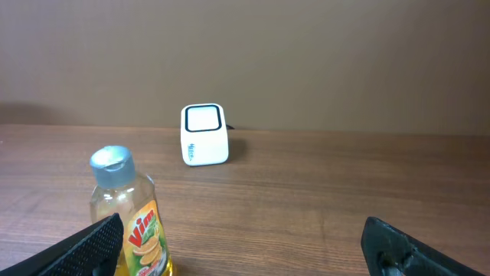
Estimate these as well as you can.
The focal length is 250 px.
[request] The white rounded-rectangular scanner: how wide? Report lengths in centimetres. Round it. Don't use digits.
[reply] Nine centimetres
